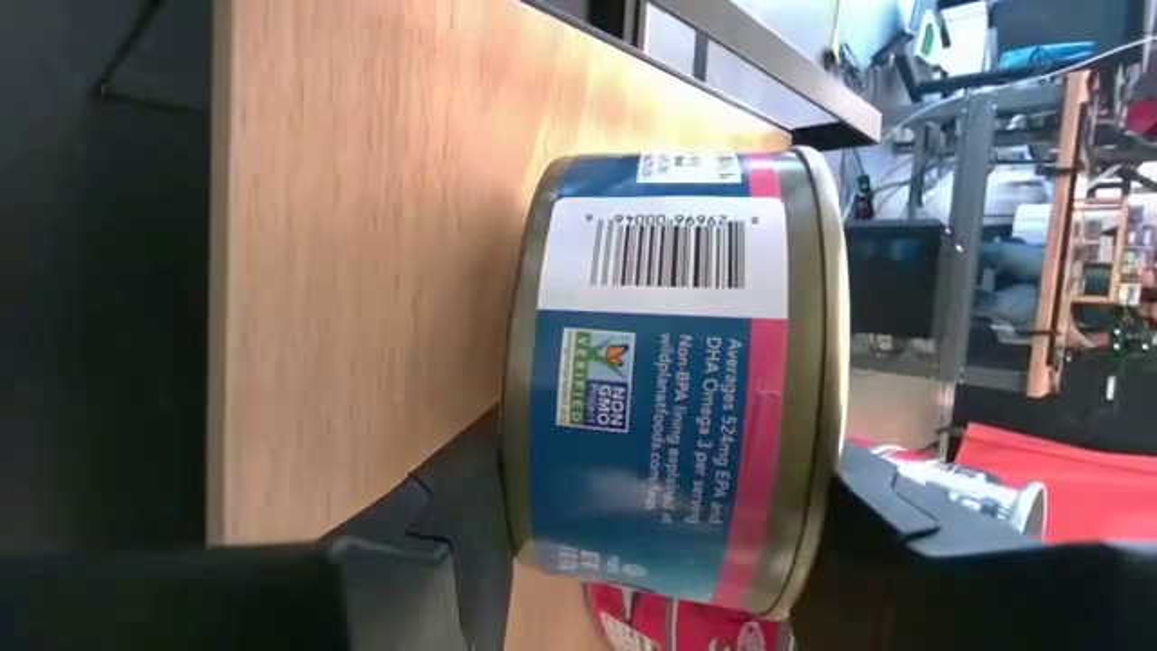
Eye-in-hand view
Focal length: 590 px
Before I do anything, I need to know how wide the can @ (677, 382) is. Measure in cm. No need to be exact. Return JSON. Answer: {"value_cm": 5}
Guess how far the can @ (677, 382) is from the lens. Measure in cm. No need to be exact. Return JSON. Answer: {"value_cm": 8}
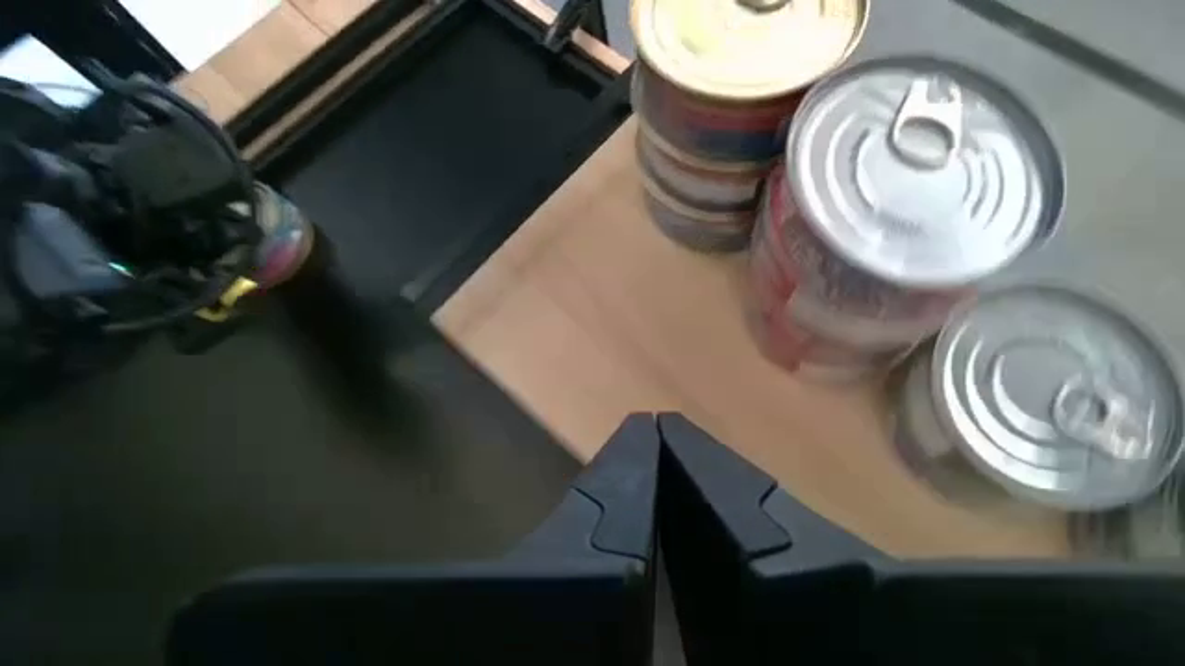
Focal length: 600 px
Before I do anything, I need to know how wide the silver-lidded tin @ (923, 163) is. Measure in cm. No need to be exact. Return JSON. Answer: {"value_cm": 8}
Guess how far the can @ (1043, 391) is from the lens. Measure in cm. No need to be exact. Return JSON. Answer: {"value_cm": 22}
